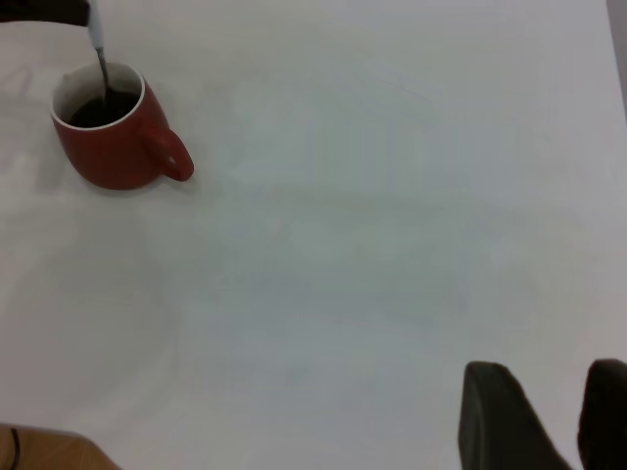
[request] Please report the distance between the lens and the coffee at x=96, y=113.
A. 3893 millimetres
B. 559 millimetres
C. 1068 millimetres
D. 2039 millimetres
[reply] B
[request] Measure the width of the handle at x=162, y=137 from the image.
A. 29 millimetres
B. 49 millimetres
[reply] A
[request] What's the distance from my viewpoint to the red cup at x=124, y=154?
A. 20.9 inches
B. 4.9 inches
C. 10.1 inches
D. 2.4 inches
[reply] A
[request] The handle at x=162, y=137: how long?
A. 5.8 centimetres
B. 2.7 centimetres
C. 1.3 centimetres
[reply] A
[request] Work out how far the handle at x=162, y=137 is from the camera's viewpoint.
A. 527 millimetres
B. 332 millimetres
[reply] A
